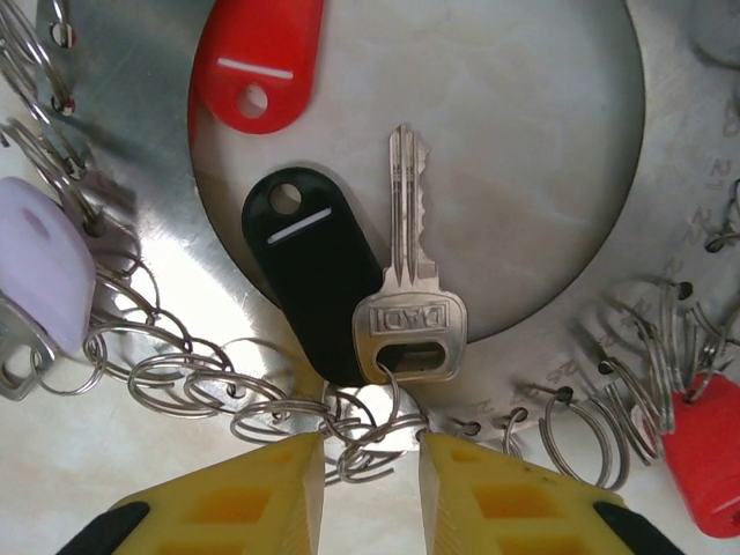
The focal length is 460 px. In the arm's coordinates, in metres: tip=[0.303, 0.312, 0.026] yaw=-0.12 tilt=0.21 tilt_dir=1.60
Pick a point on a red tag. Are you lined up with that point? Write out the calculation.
Red tag: at (258, 49)
Going straight down, the gripper lands at: (374, 416)
Gap right in the picture ≈ -0.022 m
Gap up in the picture ≈ 0.080 m
Picture right, in the arm's axes = (cos(yaw), sin(yaw)) = (cos(-0.12), sin(-0.12)) = (0.993, -0.120)
Picture up, in the arm's axes = (-sin(yaw), cos(yaw)) = (0.120, 0.993)
Move = gap right × picture right + gap up × picture up = -0.022 × (0.993, -0.120) + 0.080 × (0.120, 0.993) = (-0.012, 0.082) m
New position = tip + move = (0.303, 0.312) + (-0.012, 0.082) = (0.291, 0.394) m
Length of the move = √((-0.012)² + 0.082²) = 0.083 m
Lined up (within 0.02 m)? 0.083 ≥ 0.02, so no
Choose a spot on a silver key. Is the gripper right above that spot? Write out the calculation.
Silver key: at (414, 315)
Going straight down, the gripper lands at: (374, 416)
Gap right in the picture ≈ 0.009 m
Gap up in the picture ≈ 0.027 m
Picture right, in the arm's axes = (cos(yaw), sin(yaw)) = (cos(-0.12), sin(-0.12)) = (0.993, -0.120)
Picture up, in the arm's axes = (-sin(yaw), cos(yaw)) = (0.120, 0.993)
Move = gap right × picture right + gap up × picture up = 0.009 × (0.993, -0.120) + 0.027 × (0.120, 0.993) = (0.012, 0.026) m
New position = tip + move = (0.303, 0.312) + (0.012, 0.026) = (0.315, 0.338) m
Length of the move = √(0.012² + 0.026²) = 0.029 m
Lined up (within 0.02 m)? 0.029 ≥ 0.02, so no
